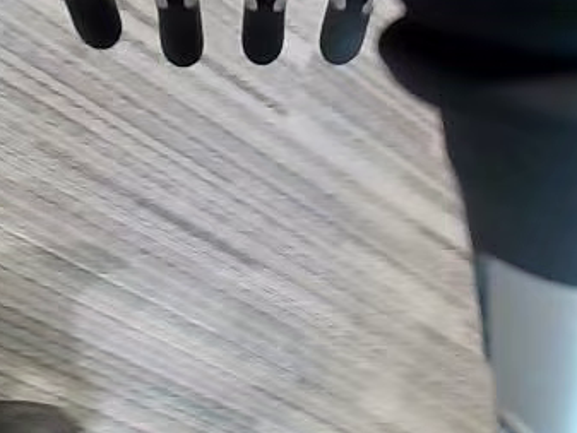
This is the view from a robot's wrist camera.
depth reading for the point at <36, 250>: 411mm
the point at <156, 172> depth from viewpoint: 481mm
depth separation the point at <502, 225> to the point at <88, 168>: 373mm
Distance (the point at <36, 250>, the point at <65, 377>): 102mm
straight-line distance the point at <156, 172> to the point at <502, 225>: 434mm
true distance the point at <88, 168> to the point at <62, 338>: 144mm
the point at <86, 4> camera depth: 140mm
